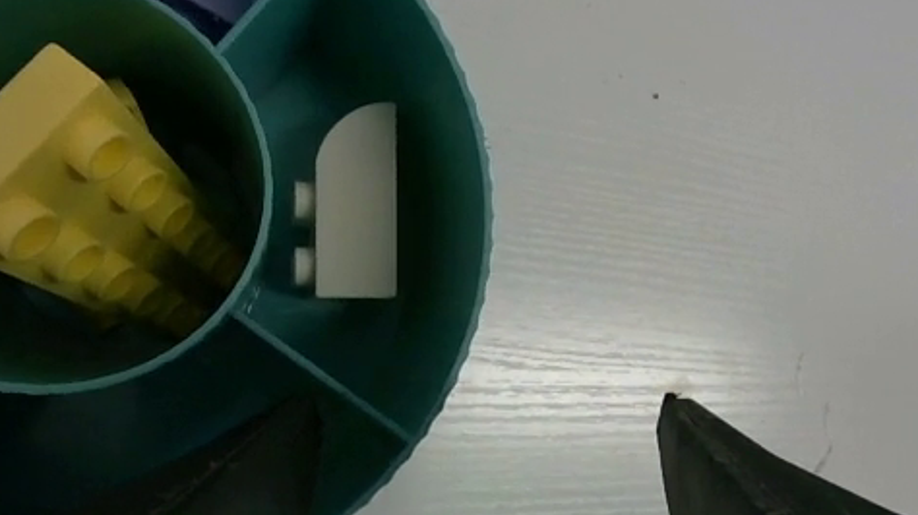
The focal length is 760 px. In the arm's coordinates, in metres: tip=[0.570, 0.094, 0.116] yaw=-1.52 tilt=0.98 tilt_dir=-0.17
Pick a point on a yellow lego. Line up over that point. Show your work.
Yellow lego: at (55, 188)
Spot straight below the gripper: (400, 399)
Error right in the image ~ -0.073 m
Error up in the image ~ 0.037 m
Image right, in the arm's axes = (cos(yaw), sin(yaw)) = (cos(-1.52), sin(-1.52)) = (0.051, -0.999)
Image up, in the arm's axes = (-sin(yaw), cos(yaw)) = (0.999, 0.051)
Move = error right * image right + error up * image up = -0.073 * (0.051, -0.999) + 0.037 * (0.999, 0.051) = (0.033, 0.075) m
Target = tip + move = (0.570, 0.094) + (0.033, 0.075) = (0.603, 0.169) m
Length of the move = sqrt(0.033**2 + 0.075**2) = 0.082 m
Lined up before the move (within 0.02 m)? 0.082 >= 0.02, so no
